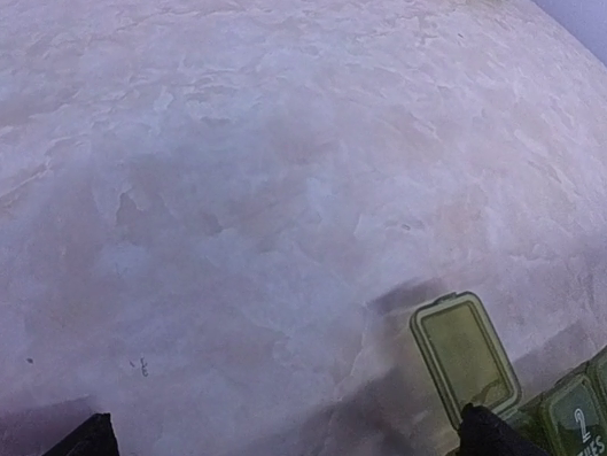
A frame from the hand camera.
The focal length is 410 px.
Along the camera's viewing axis, the containers @ (x=585, y=424) is 0.099 meters out.
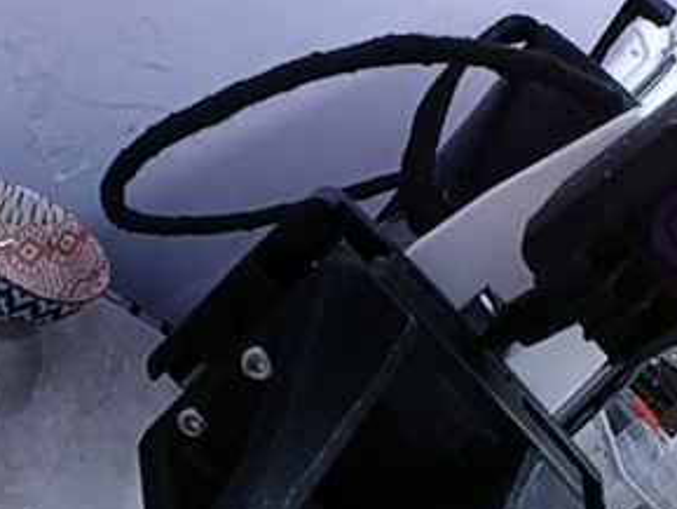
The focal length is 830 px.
Along the camera's viewing axis, pixel (x=85, y=496) is 0.435 meters out.
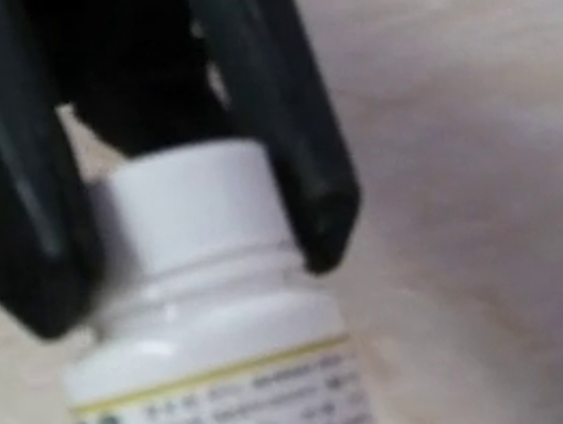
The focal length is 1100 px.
Along the camera's viewing axis, pixel (x=555, y=332) is 0.390 meters out.
